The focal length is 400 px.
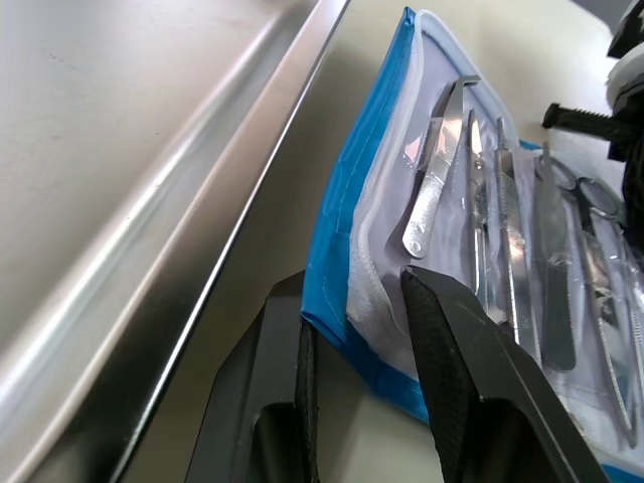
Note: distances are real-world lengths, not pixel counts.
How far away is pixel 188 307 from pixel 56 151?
59mm

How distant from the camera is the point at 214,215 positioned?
0.339 ft

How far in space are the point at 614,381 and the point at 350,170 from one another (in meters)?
0.101

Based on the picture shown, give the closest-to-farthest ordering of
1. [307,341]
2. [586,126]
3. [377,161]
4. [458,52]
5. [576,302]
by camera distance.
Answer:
[307,341], [377,161], [576,302], [458,52], [586,126]

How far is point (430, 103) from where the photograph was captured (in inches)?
5.73

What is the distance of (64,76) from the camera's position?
0.119 meters

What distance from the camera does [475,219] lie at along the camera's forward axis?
13.0 centimetres

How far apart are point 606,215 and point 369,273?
14.7 centimetres

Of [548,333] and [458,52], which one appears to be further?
[458,52]

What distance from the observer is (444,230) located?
0.121m

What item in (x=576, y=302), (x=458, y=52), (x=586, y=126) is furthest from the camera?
(x=586, y=126)

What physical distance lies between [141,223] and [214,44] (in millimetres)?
93

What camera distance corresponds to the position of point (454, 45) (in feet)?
0.552

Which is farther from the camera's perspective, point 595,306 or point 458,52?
point 458,52

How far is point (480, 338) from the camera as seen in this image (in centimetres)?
6.7

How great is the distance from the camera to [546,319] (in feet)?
0.394

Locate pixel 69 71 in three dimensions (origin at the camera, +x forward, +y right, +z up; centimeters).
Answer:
(12.1, -7.8, 5.2)

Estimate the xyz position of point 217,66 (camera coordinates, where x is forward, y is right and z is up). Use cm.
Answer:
(14.7, -3.9, 6.4)

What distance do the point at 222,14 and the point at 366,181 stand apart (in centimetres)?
12.2

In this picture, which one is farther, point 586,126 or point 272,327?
point 586,126

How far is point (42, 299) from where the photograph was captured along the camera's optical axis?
82 millimetres

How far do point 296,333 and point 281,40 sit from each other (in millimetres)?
144

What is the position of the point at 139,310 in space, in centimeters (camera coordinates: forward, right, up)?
(8.2, -3.8, -1.5)
